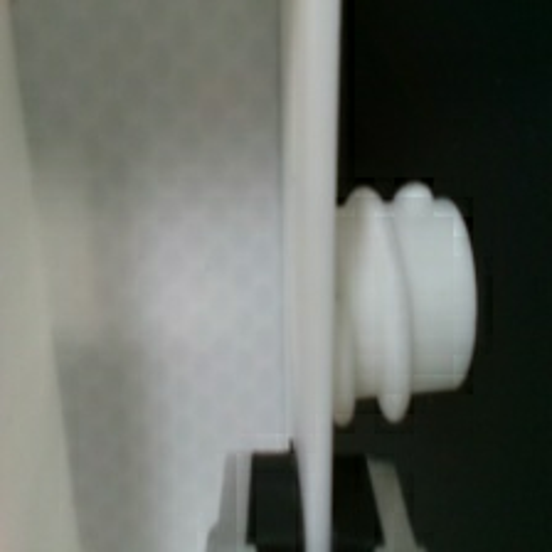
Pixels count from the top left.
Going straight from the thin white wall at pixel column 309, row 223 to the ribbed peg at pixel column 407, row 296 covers 2.8 cm.
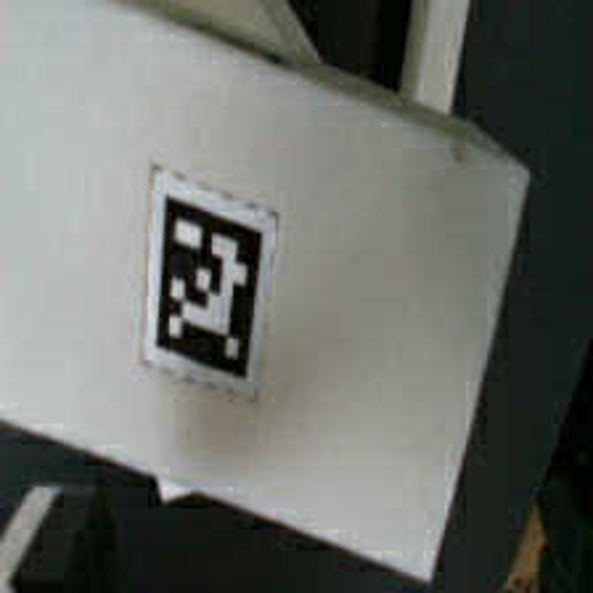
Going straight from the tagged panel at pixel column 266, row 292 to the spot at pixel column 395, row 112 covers 3.3 cm.
